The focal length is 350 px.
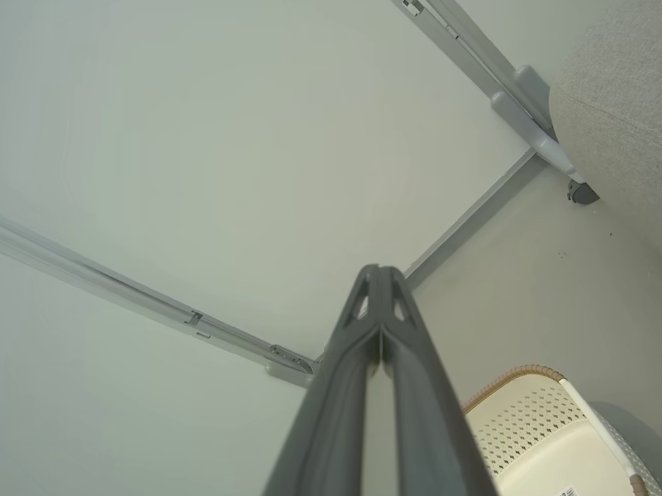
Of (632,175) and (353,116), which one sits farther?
(353,116)

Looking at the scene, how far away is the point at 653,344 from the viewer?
1.371 ft

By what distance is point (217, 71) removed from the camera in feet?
2.368

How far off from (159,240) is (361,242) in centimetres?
53.3

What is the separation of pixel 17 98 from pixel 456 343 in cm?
109.2

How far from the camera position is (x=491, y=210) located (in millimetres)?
874

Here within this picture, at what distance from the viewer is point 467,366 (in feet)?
2.253

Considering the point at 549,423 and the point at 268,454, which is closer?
the point at 549,423

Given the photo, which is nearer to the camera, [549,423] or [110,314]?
[549,423]

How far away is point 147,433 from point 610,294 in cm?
91.3

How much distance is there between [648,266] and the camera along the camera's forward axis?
47.0 cm

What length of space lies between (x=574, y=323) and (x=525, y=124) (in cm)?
43.9

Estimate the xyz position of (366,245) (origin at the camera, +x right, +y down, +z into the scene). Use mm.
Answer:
(96, -7, 923)

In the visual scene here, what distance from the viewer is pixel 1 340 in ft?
2.284

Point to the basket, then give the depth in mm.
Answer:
[545,431], 460 mm

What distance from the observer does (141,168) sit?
84.0 cm

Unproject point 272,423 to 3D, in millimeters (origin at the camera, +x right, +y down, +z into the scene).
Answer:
(-151, 458, 909)

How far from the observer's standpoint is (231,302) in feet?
3.457
